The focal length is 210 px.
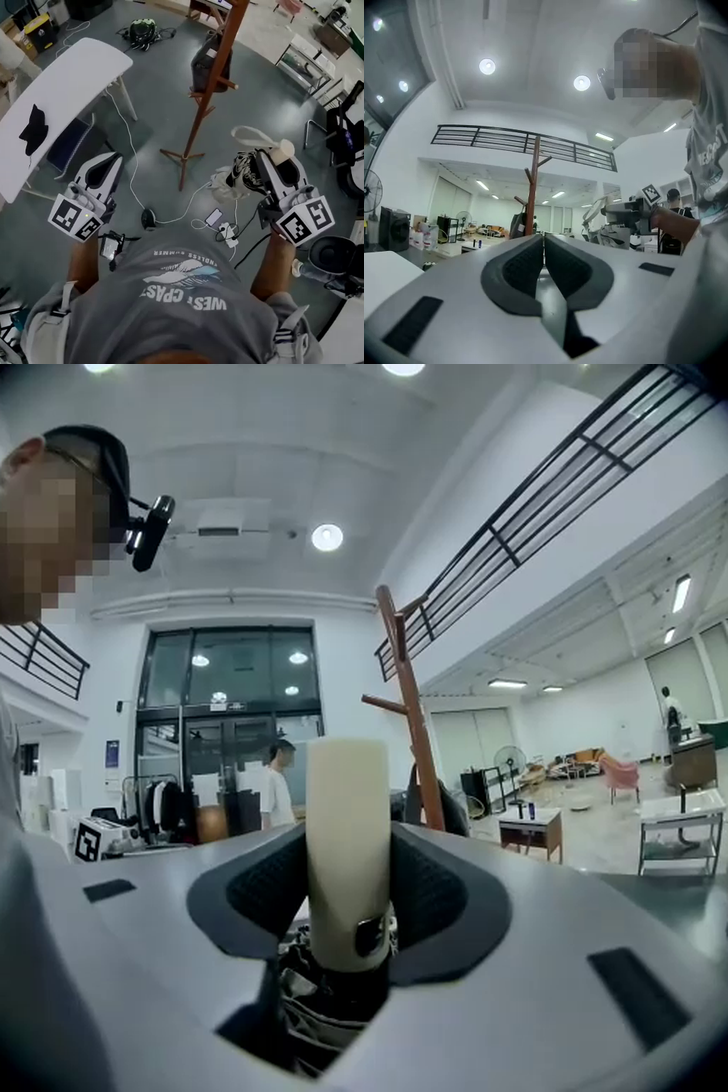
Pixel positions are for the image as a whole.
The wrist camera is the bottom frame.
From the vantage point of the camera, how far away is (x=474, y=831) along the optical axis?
353.7cm

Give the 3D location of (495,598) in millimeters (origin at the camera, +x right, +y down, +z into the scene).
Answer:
(1365, -1320, 1819)

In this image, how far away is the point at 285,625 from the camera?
4.340 meters

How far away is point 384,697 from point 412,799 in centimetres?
395.7

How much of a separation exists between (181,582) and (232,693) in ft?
8.596

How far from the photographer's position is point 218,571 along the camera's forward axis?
127.81 inches

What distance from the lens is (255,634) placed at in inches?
160.21

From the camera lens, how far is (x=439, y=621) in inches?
110.41

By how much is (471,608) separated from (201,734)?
4500 millimetres

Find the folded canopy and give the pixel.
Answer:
[325, 1009]

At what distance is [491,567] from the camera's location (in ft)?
6.296

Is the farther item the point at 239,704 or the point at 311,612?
the point at 311,612

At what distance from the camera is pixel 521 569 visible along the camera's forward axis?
4.841 ft

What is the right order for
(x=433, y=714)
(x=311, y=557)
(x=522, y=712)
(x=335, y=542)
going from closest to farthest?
(x=335, y=542)
(x=311, y=557)
(x=433, y=714)
(x=522, y=712)

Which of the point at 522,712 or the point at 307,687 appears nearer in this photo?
the point at 307,687

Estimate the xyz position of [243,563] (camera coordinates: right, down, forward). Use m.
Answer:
(-2.366, -3.282, 3.267)

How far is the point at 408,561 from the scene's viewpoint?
3282 mm

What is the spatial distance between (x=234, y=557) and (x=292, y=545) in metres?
1.154

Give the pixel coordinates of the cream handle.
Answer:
[347, 840]
